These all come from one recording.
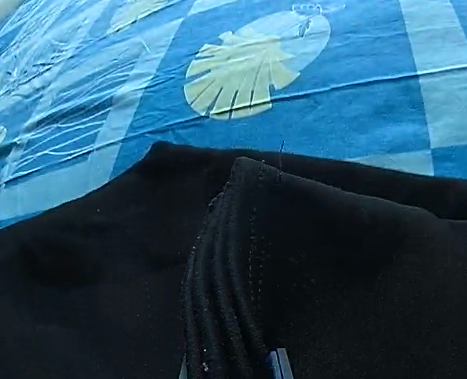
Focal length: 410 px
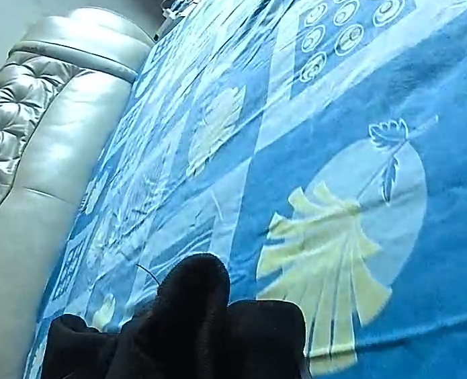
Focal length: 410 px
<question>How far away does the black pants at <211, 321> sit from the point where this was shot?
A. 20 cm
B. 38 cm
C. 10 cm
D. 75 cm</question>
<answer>C. 10 cm</answer>
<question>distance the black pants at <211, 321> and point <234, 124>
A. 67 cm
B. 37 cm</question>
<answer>B. 37 cm</answer>
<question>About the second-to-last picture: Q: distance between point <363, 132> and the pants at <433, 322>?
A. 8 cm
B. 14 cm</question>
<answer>B. 14 cm</answer>
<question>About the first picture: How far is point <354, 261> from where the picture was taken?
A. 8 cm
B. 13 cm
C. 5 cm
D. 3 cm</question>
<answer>B. 13 cm</answer>
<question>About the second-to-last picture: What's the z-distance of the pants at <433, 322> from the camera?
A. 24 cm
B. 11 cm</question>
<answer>B. 11 cm</answer>
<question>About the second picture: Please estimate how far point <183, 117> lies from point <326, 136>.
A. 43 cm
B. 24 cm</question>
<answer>A. 43 cm</answer>
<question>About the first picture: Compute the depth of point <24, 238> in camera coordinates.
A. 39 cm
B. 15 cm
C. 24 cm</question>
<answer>C. 24 cm</answer>
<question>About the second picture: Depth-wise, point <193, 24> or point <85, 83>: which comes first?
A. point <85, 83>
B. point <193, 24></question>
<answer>B. point <193, 24></answer>
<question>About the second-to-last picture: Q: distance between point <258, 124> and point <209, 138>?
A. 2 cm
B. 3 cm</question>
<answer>B. 3 cm</answer>
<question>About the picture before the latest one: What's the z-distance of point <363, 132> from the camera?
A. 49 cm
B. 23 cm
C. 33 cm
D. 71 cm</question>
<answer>B. 23 cm</answer>
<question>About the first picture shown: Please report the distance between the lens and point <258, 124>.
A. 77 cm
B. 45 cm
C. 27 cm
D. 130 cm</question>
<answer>C. 27 cm</answer>
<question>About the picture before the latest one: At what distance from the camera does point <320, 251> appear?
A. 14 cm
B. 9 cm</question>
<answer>A. 14 cm</answer>
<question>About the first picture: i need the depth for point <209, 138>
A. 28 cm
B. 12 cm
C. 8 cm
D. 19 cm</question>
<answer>A. 28 cm</answer>
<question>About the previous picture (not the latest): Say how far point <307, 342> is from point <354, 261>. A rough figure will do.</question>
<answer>3 cm</answer>
